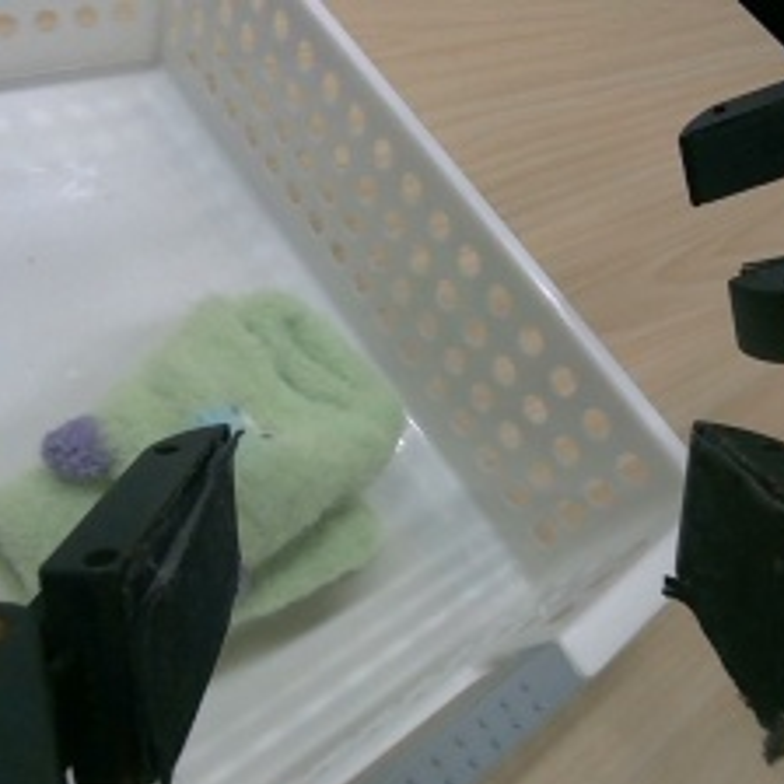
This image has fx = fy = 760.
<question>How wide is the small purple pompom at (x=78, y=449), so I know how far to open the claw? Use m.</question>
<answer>0.015 metres</answer>
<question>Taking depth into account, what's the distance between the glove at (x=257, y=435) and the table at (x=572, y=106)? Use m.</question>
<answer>0.302 metres</answer>
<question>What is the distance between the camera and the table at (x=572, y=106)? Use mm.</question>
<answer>409 millimetres</answer>
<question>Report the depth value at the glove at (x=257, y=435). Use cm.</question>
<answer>19.7 centimetres</answer>
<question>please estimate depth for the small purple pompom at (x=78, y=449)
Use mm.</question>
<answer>182 millimetres</answer>
